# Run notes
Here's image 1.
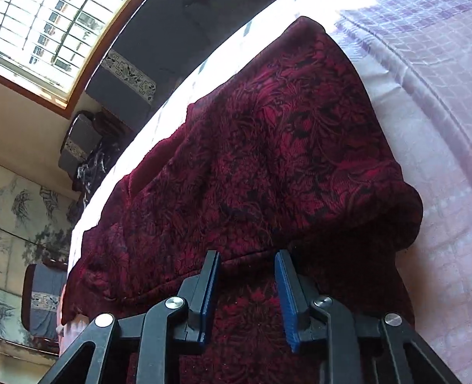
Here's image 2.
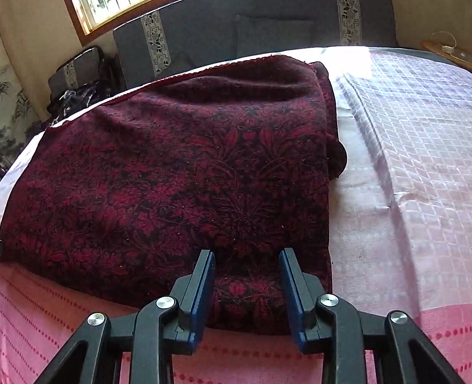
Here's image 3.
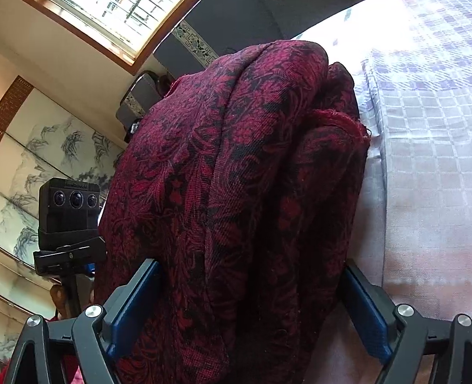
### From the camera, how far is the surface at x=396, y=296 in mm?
76 mm

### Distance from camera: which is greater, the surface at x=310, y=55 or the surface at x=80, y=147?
the surface at x=80, y=147

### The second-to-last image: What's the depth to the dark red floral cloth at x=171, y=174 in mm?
156 mm

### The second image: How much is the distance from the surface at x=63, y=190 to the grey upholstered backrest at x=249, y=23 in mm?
1085 mm

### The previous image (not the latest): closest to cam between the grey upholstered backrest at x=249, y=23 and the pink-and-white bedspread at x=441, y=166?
the pink-and-white bedspread

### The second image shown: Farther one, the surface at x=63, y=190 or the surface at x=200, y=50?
the surface at x=200, y=50

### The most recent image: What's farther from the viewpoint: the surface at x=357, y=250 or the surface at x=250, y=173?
the surface at x=357, y=250

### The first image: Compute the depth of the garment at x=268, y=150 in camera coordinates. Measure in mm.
126 mm

